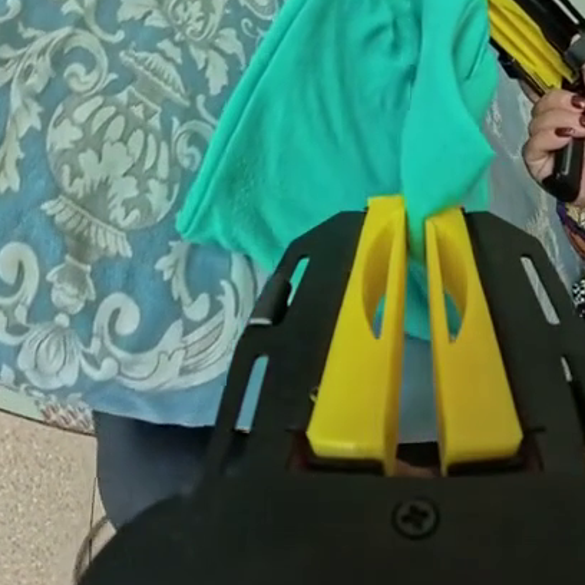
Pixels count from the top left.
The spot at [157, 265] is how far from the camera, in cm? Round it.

That's 29 cm.

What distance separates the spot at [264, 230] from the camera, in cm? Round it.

Approximately 31 cm.

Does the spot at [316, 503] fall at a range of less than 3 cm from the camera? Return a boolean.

False

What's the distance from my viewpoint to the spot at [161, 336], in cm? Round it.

About 28 cm from the camera.

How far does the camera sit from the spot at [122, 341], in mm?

267 mm, roughly.

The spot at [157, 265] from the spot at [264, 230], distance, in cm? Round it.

approx 8 cm

